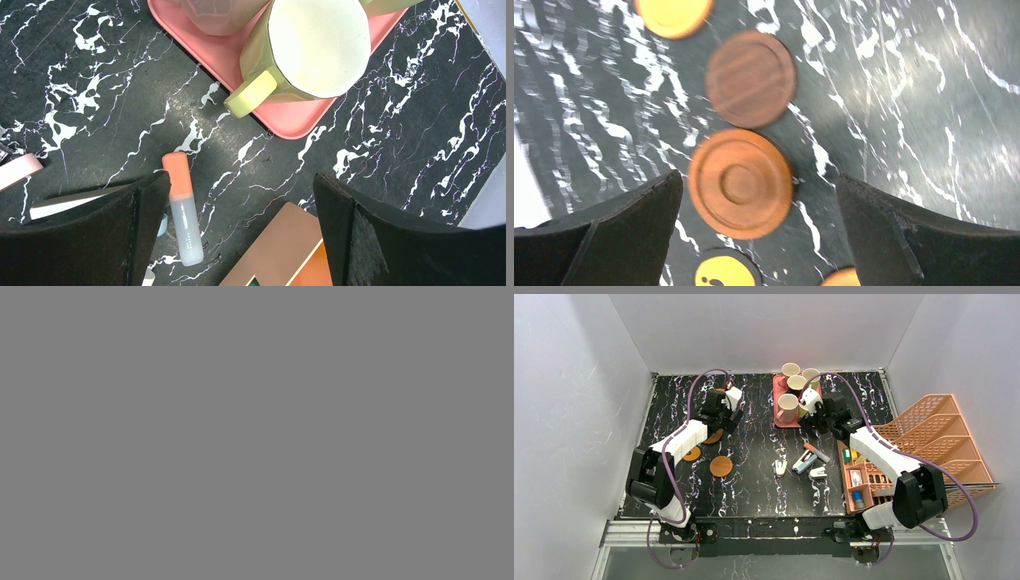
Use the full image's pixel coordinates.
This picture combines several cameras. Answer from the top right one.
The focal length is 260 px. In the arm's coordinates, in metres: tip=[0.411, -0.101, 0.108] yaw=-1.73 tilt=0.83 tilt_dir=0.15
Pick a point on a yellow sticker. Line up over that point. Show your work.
Yellow sticker: pixel (726, 271)
Where the gripper would land: (792, 154)
Gap right in the image ≈ -0.069 m
Gap up in the image ≈ -0.130 m
Image right, in the arm's axes = (cos(yaw), sin(yaw)) = (cos(-1.73), sin(-1.73)) = (-0.159, -0.987)
Image up, in the arm's axes = (-sin(yaw), cos(yaw)) = (0.987, -0.159)
Move = gap right * image right + gap up * image up = -0.069 * (-0.159, -0.987) + (-0.130) * (0.987, -0.159) = (-0.117, 0.089) m
Goal = tip + move = (0.411, -0.101) + (-0.117, 0.089) = (0.294, -0.012) m
Length of the move = sqrt((-0.117)^2 + 0.089^2) = 0.147 m
Already lined up (within 0.02 m)? 0.147 >= 0.02, so no
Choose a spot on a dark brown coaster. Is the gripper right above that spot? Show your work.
Dark brown coaster: pixel (751, 78)
Where the gripper would land: (792, 154)
Gap right in the image ≈ -0.040 m
Gap up in the image ≈ 0.070 m
Image right, in the arm's axes = (cos(yaw), sin(yaw)) = (cos(-1.73), sin(-1.73)) = (-0.159, -0.987)
Image up, in the arm's axes = (-sin(yaw), cos(yaw)) = (0.987, -0.159)
Move = gap right * image right + gap up * image up = -0.040 * (-0.159, -0.987) + 0.070 * (0.987, -0.159) = (0.075, 0.028) m
Goal = tip + move = (0.411, -0.101) + (0.075, 0.028) = (0.486, -0.073) m
Length of the move = sqrt(0.075^2 + 0.028^2) = 0.080 m
Lined up (within 0.02 m)? 0.080 >= 0.02, so no
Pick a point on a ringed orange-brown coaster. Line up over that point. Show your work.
Ringed orange-brown coaster: pixel (740, 182)
Where the gripper would land: (792, 154)
Gap right in the image ≈ -0.049 m
Gap up in the image ≈ -0.029 m
Image right, in the arm's axes = (cos(yaw), sin(yaw)) = (cos(-1.73), sin(-1.73)) = (-0.159, -0.987)
Image up, in the arm's axes = (-sin(yaw), cos(yaw)) = (0.987, -0.159)
Move = gap right * image right + gap up * image up = -0.049 * (-0.159, -0.987) + (-0.029) * (0.987, -0.159) = (-0.021, 0.053) m
Goal = tip + move = (0.411, -0.101) + (-0.021, 0.053) = (0.390, -0.048) m
Length of the move = sqrt((-0.021)^2 + 0.053^2) = 0.057 m
Already lined up (within 0.02 m)? 0.057 >= 0.02, so no
